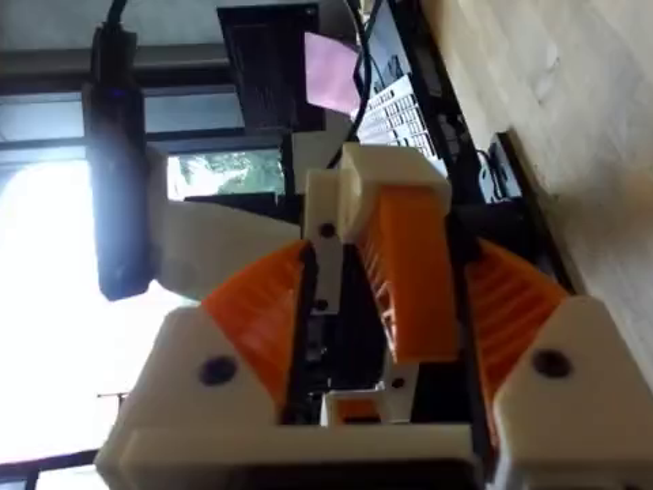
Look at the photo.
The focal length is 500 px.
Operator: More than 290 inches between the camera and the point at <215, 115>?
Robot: No.
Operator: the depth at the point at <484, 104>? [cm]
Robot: 50.6 centimetres.
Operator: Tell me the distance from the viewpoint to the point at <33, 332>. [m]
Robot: 2.606 metres.
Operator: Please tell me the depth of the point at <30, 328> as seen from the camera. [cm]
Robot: 261.5 centimetres.
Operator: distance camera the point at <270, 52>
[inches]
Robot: 82.1 inches.
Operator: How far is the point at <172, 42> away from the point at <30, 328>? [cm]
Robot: 186.6 centimetres.
